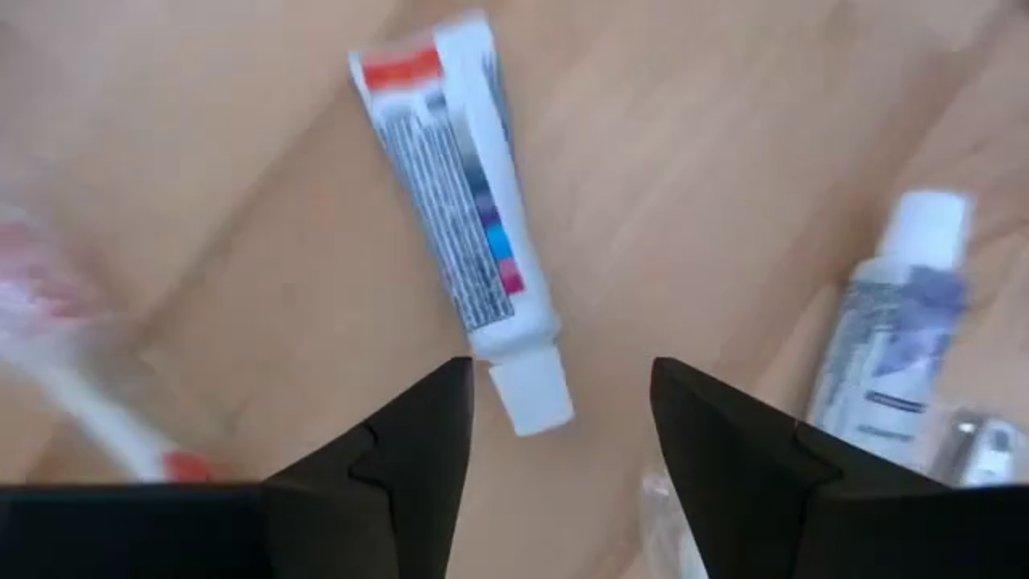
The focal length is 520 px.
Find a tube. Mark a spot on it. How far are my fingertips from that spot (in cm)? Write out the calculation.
Where the fingertips would meet: at (567, 385), depth ≈ 11.0 cm
Tube: at (430, 87), depth ≈ 12.8 cm
Ahead = object depth - fingertip depth = 12.8 - 11.0 = 1.8 cm
Right of the fingertips ≈ -3.2 cm
Down from the fingertips ≈ -7.0 cm
Straight-line distance = sqrt(ahead^2 + right^2 + down^2) = sqrt(1.8^2 + (-3.2)^2 + (-7.0)^2) = 7.9 cm
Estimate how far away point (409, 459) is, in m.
0.07
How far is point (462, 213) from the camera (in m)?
0.12
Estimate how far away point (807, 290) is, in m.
0.15
